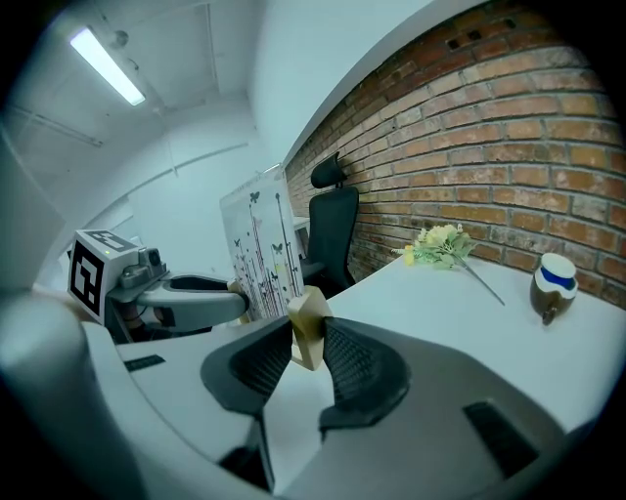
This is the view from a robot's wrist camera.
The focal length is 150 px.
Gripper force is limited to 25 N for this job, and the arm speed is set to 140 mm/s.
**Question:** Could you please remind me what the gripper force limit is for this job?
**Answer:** 25 N

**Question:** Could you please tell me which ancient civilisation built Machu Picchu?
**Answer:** The Inca

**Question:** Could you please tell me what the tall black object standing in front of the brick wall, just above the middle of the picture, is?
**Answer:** An office chair with a headrest

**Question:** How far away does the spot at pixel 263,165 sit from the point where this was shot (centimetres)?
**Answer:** 215.0 cm

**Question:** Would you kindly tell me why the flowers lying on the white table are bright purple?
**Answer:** The flowers on the table are not purple; they are pale yellow with green leaves.

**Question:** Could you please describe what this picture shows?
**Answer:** A gripper holds a light wooden-looking block above a white table with artificial-looking flowers and a cup-like object, in a room with a brick wall, a black chair and a patterned screen.

